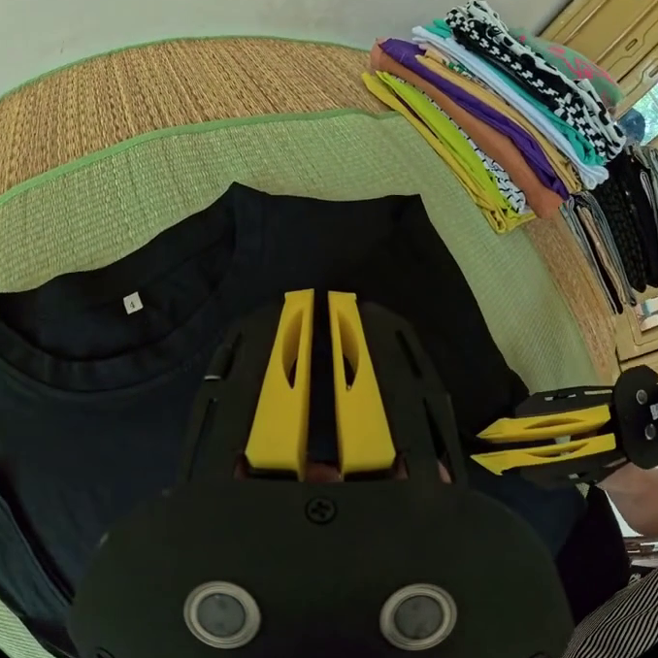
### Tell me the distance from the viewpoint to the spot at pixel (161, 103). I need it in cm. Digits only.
20.6

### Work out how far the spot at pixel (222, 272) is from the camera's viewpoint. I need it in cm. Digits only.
19.5

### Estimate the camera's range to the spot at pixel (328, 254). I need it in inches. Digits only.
9.1

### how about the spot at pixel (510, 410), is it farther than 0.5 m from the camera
no

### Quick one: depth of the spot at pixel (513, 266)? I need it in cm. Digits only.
37.1

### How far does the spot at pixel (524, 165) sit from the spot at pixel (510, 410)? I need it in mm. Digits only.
338

